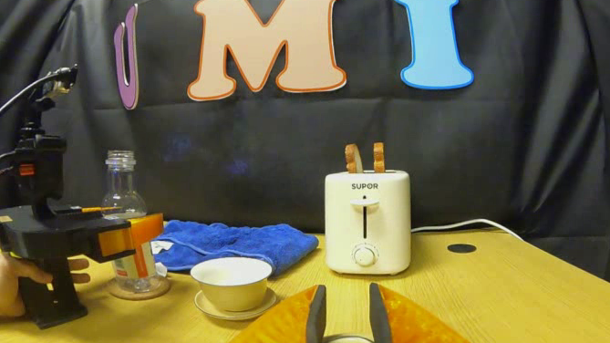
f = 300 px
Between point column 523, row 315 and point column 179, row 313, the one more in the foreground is point column 523, row 315.
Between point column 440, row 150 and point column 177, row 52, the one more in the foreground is point column 440, row 150.
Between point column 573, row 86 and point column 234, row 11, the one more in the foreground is point column 573, row 86.
